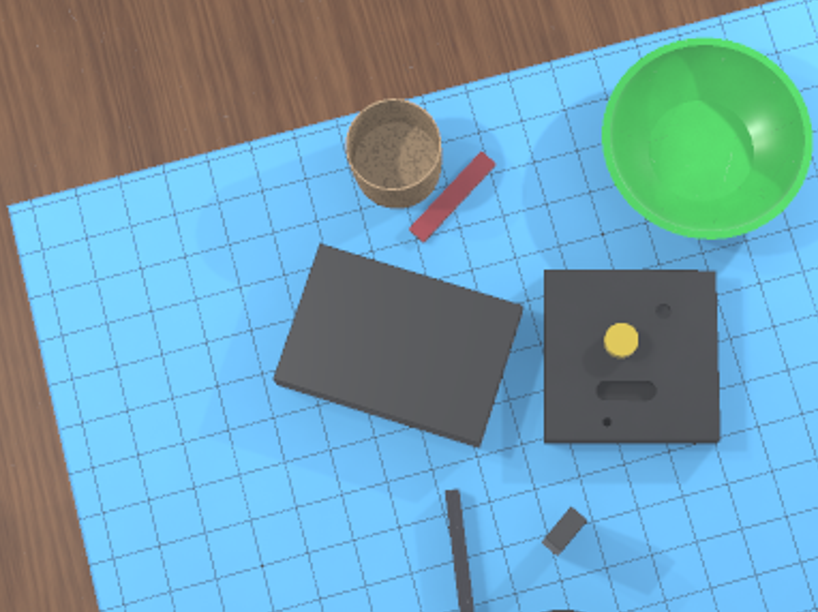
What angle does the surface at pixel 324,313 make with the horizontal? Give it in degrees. 0
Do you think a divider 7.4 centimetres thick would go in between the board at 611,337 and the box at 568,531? nope
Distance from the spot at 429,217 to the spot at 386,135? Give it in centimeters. 5.7
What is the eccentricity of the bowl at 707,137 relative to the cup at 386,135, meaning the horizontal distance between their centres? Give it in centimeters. 18.5
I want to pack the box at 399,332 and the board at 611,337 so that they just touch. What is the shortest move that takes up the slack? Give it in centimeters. 1.2
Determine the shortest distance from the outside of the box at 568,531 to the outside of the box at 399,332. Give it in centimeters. 6.3
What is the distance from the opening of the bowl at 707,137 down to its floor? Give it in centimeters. 2.6
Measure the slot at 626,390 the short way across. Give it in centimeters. 1.2
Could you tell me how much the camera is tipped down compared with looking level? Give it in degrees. 78
